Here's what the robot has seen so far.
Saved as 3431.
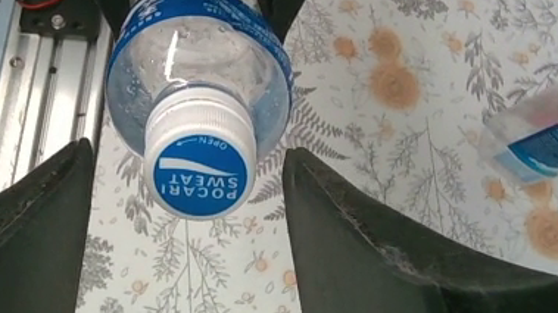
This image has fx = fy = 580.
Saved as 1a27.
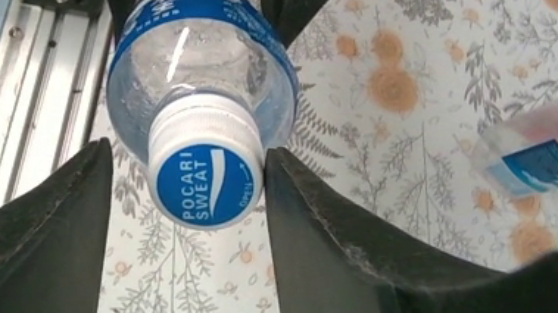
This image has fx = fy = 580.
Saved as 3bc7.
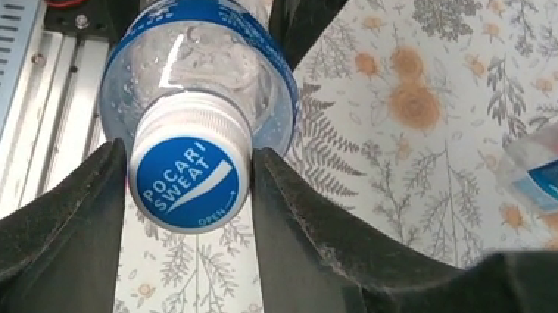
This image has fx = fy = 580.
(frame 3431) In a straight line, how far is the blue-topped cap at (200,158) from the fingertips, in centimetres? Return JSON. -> {"estimate_cm": 0.4}
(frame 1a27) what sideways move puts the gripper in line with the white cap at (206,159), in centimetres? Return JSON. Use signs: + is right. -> {"right_cm": 0.5}
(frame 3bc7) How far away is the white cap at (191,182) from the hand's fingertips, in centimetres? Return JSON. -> {"estimate_cm": 1.4}
